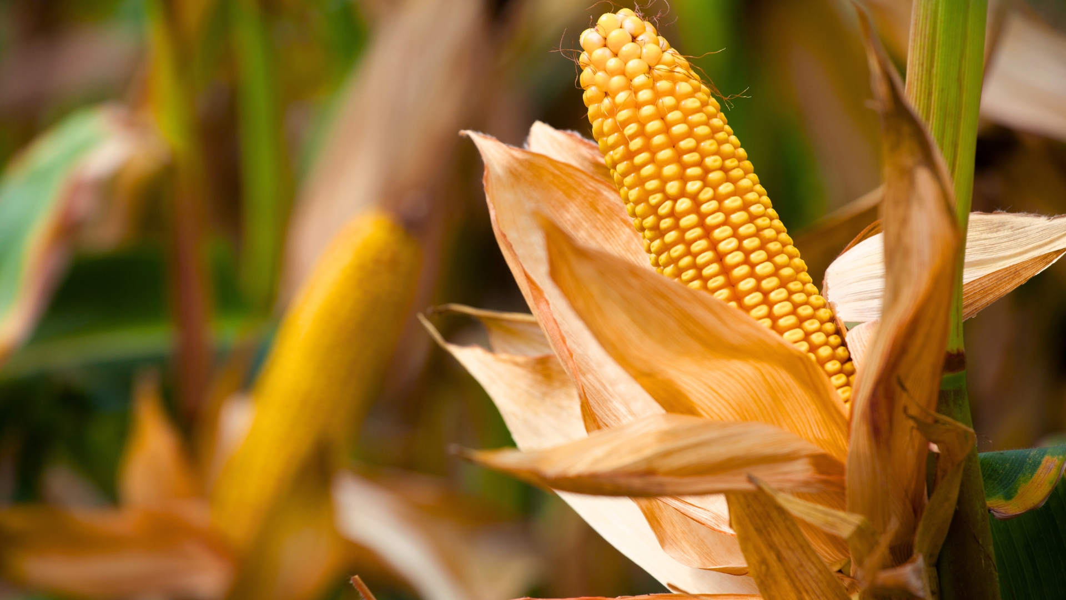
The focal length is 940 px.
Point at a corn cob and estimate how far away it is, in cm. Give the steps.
Location: (697, 188)
Opposite edges: (592, 28), (844, 399)
Size in pixels = √((844 − 592)² + (399 − 28)²) = 448 px
True size ≈ 16.9 cm
Distance from the camera = focal length × true size ÷ size in pixels = 940 × 16.9 ÷ 448 = 35.5 cm
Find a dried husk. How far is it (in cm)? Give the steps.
Location: (903, 318)
Opposite edges: (860, 11), (894, 553)
Size in pixels = √((894 − 860)² + (553 − 11)²) = 543 px
True size ≈ 16.3 cm
Distance from the camera = focal length × true size ÷ size in pixels = 940 × 16.3 ÷ 543 = 28.2 cm
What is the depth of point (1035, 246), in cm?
34.9
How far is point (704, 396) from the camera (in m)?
0.33
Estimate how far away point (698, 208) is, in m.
0.35
